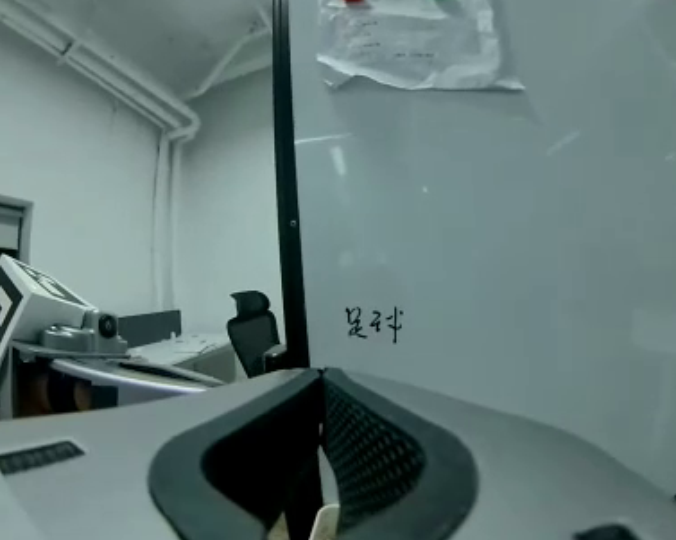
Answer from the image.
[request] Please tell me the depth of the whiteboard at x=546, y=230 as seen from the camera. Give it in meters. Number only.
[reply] 0.208
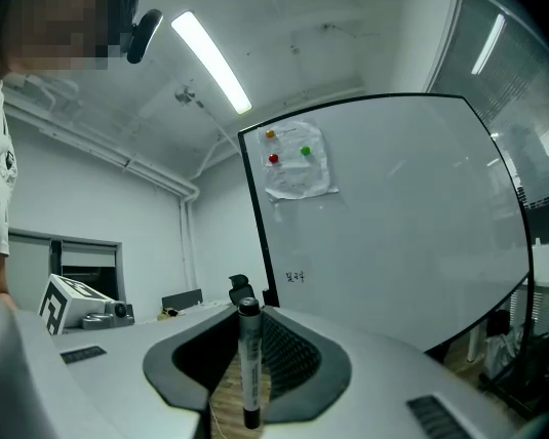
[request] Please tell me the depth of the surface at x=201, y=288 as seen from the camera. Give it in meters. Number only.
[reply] 2.390
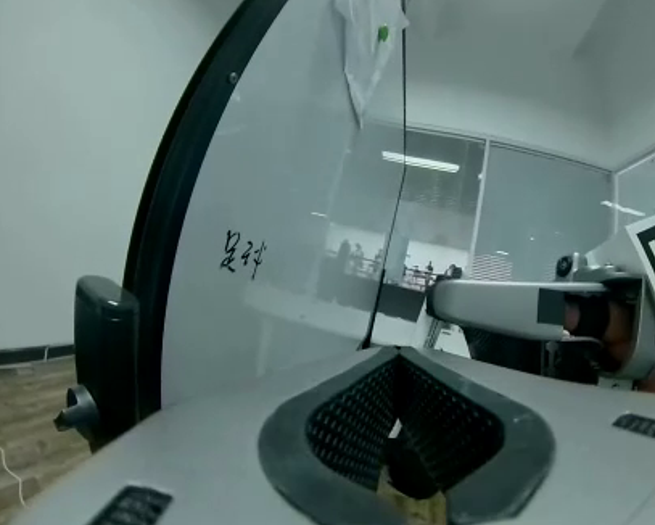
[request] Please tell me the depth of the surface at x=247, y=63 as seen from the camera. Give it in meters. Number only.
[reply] 0.114
